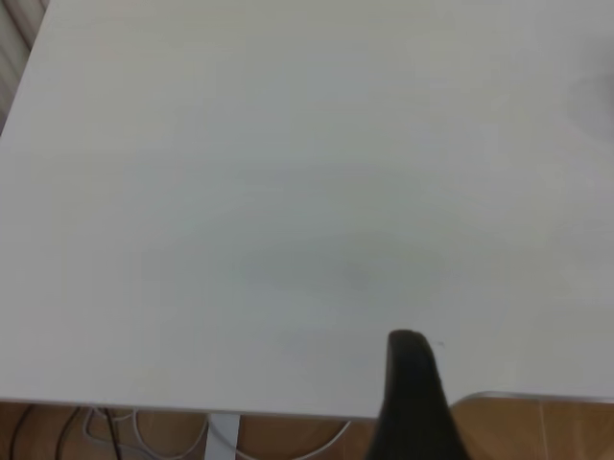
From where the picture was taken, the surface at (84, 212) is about 21.0 inches away.
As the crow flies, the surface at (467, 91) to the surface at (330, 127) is 5.6 inches.
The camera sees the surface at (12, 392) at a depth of 18.3 inches.
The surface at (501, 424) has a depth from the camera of 49.1 inches.
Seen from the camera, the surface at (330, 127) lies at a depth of 22.4 inches.
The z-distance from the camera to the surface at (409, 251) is 20.1 inches.
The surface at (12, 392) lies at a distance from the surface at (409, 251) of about 13.4 inches.
